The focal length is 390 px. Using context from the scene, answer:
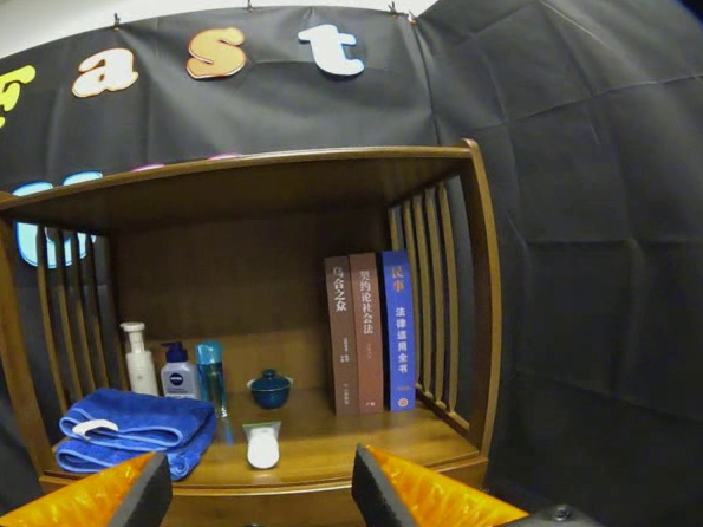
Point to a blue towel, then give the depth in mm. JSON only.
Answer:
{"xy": [134, 430], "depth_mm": 351}

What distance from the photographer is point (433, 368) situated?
56.6 cm

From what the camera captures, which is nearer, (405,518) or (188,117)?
(405,518)

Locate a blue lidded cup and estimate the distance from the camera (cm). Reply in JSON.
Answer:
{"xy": [269, 389], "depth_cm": 55.3}

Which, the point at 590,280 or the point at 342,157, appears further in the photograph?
the point at 590,280

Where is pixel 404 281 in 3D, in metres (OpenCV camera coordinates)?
(0.076, 0.028, 0.548)

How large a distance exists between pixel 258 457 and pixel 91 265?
0.440 m

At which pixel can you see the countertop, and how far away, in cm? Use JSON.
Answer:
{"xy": [346, 440], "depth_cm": 45.1}

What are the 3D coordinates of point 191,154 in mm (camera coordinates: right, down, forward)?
(-412, -351, 946)

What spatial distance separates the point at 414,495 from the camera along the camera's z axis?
9.7 cm

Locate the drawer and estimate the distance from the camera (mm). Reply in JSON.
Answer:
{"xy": [204, 525], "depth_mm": 309}

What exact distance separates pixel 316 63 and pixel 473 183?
0.929 metres

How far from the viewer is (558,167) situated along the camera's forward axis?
81.1 cm

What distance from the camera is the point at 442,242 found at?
545 mm

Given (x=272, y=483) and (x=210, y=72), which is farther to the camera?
(x=210, y=72)

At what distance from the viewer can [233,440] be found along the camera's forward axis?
445 millimetres

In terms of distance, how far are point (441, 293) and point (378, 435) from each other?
233 millimetres

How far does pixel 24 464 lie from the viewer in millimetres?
745

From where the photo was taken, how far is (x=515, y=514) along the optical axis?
7.8 cm

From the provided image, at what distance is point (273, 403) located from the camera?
0.565 meters

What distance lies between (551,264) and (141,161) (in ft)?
3.605
